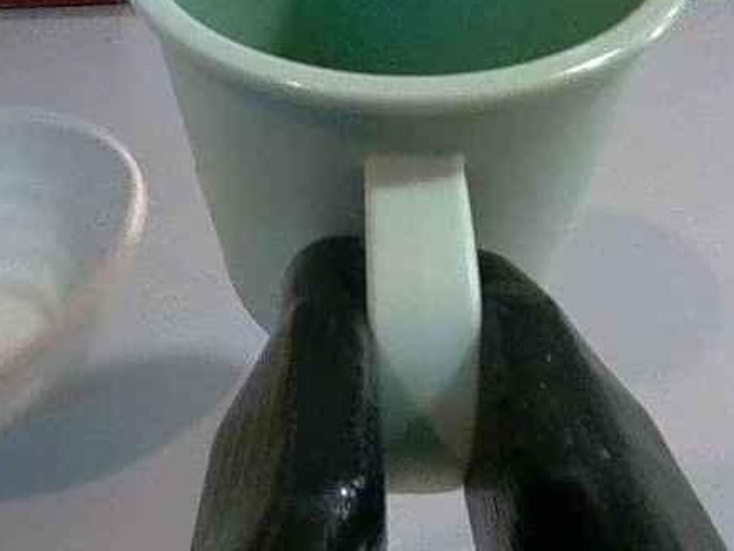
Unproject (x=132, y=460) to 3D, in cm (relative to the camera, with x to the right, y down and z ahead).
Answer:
(-7.0, 5.5, 20.5)

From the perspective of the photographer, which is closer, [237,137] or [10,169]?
[237,137]

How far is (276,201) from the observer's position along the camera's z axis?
9.6cm

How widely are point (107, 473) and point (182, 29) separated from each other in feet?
0.528

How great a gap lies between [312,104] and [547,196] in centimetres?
3.9

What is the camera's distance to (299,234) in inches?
3.96

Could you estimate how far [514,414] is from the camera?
63 mm

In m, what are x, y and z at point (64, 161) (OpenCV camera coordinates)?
(-0.108, -0.041, 0.236)

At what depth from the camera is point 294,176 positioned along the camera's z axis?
0.284ft

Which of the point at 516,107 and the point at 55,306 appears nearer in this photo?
the point at 516,107

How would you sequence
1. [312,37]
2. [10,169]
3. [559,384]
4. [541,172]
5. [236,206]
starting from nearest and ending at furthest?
[559,384] → [541,172] → [236,206] → [312,37] → [10,169]

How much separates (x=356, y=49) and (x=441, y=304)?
10.1cm

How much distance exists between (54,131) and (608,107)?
0.672 feet

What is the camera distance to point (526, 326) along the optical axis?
0.230ft

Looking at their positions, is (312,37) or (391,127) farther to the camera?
(312,37)

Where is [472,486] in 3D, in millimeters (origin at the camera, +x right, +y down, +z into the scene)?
(12, 23, 77)

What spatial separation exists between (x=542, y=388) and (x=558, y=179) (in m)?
0.038

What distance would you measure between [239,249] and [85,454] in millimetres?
121

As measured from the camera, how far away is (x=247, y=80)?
2.90 inches

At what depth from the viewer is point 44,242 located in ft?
0.815

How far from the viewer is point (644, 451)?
0.062 metres

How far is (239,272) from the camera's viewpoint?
0.129 m

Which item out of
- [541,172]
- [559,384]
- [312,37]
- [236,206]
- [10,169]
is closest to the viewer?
[559,384]
